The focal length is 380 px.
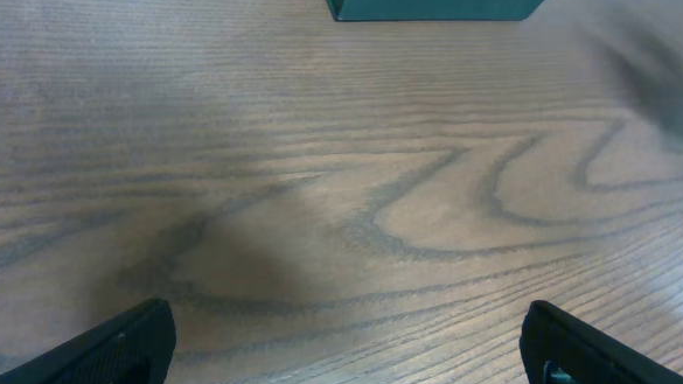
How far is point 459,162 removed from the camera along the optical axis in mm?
264

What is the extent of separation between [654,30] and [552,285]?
1.279ft

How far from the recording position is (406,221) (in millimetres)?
233

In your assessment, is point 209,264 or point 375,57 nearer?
point 209,264

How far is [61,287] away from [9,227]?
3.6cm

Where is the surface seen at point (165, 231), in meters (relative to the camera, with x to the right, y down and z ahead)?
(-0.087, 0.019, 0.187)

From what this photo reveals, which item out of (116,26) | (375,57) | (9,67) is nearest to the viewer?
(9,67)

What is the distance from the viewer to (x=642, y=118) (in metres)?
0.359

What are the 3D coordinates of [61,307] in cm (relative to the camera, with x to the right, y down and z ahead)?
(-12.0, 5.0, 16.2)

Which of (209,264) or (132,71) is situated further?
(132,71)

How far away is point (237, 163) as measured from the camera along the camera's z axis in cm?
21.2

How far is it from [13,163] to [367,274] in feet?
0.596

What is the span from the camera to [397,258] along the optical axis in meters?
0.222

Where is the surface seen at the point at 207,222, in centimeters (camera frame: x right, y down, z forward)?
(-6.9, 1.6, 19.5)

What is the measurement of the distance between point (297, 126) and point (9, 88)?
0.147m

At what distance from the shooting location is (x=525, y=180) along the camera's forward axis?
0.278 meters

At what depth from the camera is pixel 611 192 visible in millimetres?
304

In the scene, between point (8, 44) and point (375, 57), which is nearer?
point (8, 44)

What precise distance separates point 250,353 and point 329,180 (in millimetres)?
102

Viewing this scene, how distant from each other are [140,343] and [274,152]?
0.494 feet

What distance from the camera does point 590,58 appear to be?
1.215ft

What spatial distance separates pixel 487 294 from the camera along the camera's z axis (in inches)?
9.10

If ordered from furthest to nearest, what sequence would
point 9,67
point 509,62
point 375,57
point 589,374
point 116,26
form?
1. point 509,62
2. point 375,57
3. point 116,26
4. point 9,67
5. point 589,374
